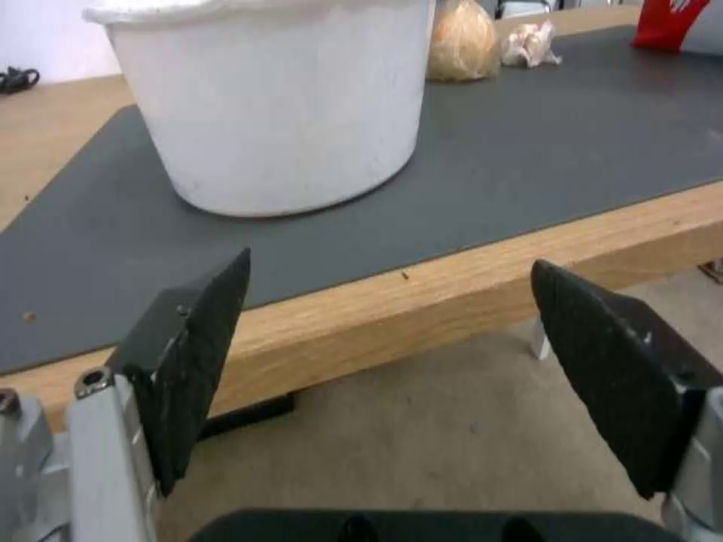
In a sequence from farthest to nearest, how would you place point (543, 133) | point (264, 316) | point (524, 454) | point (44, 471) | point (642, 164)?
1. point (524, 454)
2. point (543, 133)
3. point (642, 164)
4. point (264, 316)
5. point (44, 471)

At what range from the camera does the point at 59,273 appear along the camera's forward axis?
195 millimetres

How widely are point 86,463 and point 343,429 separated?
1.022m

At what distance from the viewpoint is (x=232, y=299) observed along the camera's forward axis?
112mm

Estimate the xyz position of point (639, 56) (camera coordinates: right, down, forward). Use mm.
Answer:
(336, -198, 441)

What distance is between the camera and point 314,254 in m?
0.190

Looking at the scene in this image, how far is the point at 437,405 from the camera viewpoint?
41.91 inches

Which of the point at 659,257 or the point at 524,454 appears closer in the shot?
the point at 659,257

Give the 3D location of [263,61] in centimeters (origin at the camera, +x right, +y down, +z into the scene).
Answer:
(-4.5, -7.3, 16.7)

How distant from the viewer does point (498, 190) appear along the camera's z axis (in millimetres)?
226

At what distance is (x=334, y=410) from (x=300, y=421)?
101 mm

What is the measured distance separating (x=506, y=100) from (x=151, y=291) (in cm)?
32.3

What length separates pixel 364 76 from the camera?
0.190 m

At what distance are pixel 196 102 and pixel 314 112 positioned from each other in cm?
5.7

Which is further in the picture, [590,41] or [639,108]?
[590,41]

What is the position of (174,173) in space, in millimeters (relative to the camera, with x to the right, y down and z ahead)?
(-113, -45, 219)

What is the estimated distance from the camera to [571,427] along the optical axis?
3.239ft

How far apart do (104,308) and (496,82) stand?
38.8 centimetres

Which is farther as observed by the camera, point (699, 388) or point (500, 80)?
point (500, 80)

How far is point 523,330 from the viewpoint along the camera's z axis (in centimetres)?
125.7

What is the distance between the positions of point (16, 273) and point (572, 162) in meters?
0.341

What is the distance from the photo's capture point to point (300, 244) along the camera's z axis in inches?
7.75

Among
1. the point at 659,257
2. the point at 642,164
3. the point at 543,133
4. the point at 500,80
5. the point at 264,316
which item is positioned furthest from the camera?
the point at 500,80
